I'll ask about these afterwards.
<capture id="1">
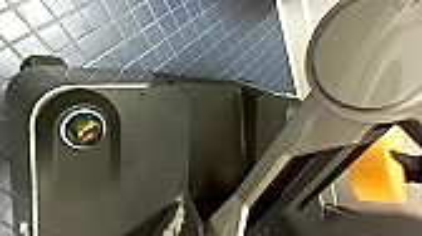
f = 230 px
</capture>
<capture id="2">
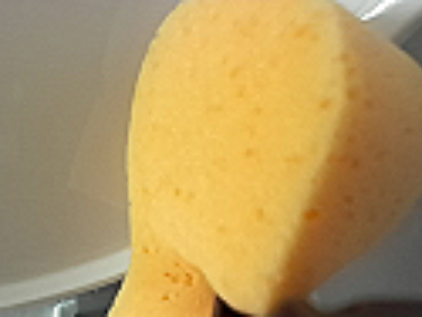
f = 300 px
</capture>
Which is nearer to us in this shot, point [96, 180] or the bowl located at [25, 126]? bowl located at [25, 126]
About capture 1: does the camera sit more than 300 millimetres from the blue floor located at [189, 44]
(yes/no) Yes
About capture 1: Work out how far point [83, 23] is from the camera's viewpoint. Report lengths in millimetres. 508
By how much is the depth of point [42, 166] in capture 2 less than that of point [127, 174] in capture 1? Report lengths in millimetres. 157
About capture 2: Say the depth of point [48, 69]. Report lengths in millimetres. 155
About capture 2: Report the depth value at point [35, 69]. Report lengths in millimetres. 152
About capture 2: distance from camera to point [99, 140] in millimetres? 185
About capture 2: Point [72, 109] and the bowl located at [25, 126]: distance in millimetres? 28
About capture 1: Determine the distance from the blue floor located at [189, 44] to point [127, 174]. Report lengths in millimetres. 487
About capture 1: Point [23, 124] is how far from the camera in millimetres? 266
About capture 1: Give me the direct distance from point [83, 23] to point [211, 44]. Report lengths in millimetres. 382
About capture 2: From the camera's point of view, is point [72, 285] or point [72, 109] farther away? point [72, 285]
